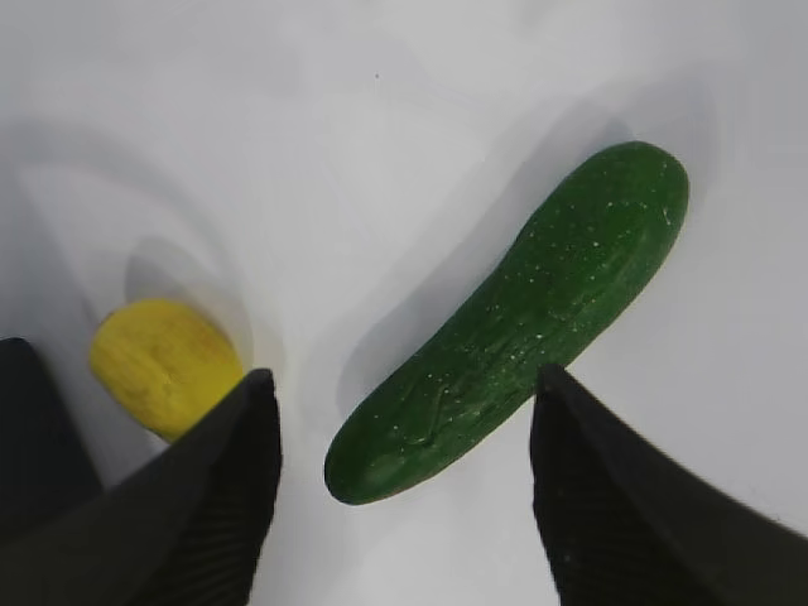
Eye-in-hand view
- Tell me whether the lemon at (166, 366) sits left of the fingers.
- Yes
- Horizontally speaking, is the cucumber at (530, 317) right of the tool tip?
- Yes
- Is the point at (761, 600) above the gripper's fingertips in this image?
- No.
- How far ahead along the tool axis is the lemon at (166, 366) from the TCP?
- The lemon at (166, 366) is 12.7 cm ahead.
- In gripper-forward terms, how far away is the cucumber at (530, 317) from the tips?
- Estimated 8.8 cm.
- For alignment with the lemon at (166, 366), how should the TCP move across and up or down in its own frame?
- The in-plane displacement from the gripper axis to the lemon at (166, 366) amounts to 9.7 cm to the left and 6.8 cm down.
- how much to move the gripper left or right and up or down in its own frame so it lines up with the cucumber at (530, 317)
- Go 4.6 cm to the right and 2.7 cm down.
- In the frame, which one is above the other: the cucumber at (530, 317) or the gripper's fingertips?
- In the frame, the cucumber at (530, 317) is above the gripper's fingertips.
